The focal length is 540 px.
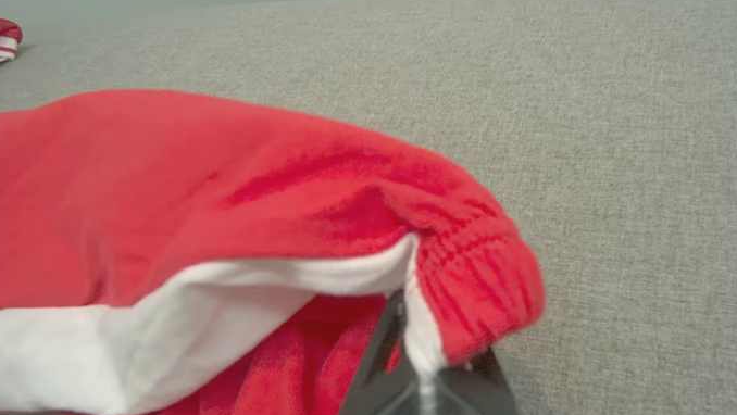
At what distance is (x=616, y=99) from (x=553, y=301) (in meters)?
0.104

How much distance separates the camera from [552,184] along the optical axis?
0.192m

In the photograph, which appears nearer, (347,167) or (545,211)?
(347,167)

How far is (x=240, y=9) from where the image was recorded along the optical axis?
1.288 ft

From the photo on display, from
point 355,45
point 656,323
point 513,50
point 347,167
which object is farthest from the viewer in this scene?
point 355,45

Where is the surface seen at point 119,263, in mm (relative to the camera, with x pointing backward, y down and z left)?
(-140, 15, 64)

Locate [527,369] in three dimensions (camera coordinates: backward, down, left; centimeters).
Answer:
(-14.7, 4.7, -4.6)

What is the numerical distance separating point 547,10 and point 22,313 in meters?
0.278

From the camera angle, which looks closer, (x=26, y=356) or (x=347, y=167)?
(x=347, y=167)

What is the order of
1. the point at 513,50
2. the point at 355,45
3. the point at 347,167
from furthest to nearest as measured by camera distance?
the point at 355,45
the point at 513,50
the point at 347,167

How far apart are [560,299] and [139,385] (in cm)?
11.9

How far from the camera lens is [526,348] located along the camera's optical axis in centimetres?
15.2

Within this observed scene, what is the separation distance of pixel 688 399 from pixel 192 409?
128 mm

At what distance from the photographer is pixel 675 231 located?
16.6 centimetres

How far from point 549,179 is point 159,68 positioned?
251mm

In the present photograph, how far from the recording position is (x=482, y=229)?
9.1 centimetres

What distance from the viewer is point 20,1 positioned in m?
0.870

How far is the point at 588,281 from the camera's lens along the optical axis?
16.1 centimetres

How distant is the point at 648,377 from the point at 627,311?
21 mm

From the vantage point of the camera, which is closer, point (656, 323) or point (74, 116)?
point (656, 323)

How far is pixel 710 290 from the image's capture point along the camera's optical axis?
14.9 centimetres

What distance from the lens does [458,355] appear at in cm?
7.5

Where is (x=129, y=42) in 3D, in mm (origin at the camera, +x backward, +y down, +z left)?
(-387, -112, 162)
